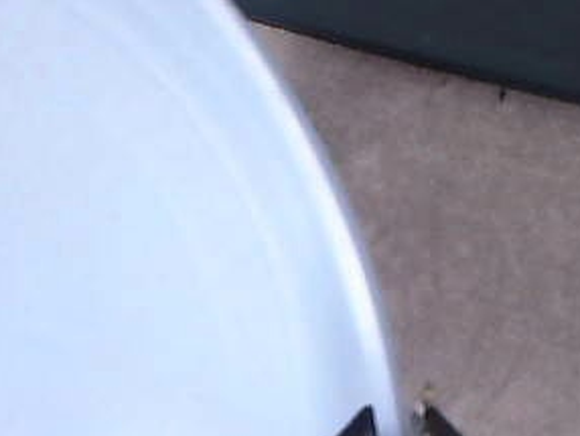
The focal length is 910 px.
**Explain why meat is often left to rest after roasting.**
Resting lets the juices settle back into the meat, so less is lost when it is cut.

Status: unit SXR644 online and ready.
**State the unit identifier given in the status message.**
SXR644

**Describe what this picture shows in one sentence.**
A close-up view shows part of a smooth, pale, round dish-like object on a brownish-grey surface, with dark gripper tips at the bottom edge and a dark area at the top right.

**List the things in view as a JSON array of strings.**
["pale round dish-like object", "brownish-grey surface", "dark gripper tips", "dark area at the top right"]

**Now determine: the spot at (100, 11) or the spot at (414, 357), which is farther from the camera? Answer in a sentence.**
It's the spot at (414, 357).

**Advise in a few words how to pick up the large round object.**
Grip the rim gently, keeping it level.

